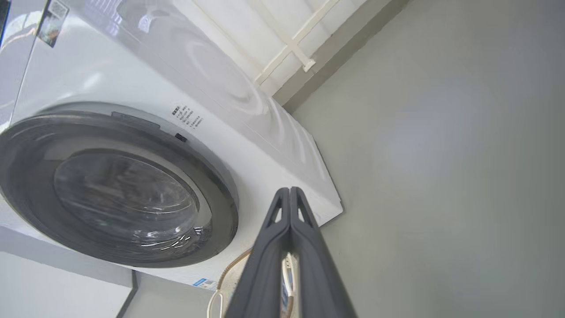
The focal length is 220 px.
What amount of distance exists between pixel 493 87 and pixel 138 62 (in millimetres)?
706

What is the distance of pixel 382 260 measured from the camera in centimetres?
47.7

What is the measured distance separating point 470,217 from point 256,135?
1.419ft

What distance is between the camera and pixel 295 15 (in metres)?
1.043

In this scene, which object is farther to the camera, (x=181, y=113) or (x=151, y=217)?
(x=151, y=217)

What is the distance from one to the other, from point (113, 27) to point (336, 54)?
95.1cm

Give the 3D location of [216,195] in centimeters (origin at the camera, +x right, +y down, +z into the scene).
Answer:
(-12.9, 7.6, 43.8)

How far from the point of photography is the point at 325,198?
544mm

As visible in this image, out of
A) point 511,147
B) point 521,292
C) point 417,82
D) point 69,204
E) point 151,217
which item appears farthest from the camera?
point 417,82

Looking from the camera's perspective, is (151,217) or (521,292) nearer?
(521,292)

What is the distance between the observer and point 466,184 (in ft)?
1.404

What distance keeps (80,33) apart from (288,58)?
1013mm

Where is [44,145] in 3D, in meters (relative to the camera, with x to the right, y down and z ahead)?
(-0.392, -0.019, 0.349)

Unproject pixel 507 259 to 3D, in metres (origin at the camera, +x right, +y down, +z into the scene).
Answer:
(0.361, 0.162, 0.330)

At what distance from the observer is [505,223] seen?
35.3 centimetres

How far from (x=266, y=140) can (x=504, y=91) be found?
1.729ft

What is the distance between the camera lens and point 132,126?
330mm

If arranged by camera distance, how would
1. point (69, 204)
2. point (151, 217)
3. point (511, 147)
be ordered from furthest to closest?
point (151, 217)
point (69, 204)
point (511, 147)

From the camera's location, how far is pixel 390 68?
2.591 feet

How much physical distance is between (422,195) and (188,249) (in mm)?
582

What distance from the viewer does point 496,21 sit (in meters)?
0.550

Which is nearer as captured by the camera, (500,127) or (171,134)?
(171,134)

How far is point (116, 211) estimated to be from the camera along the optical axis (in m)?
0.534
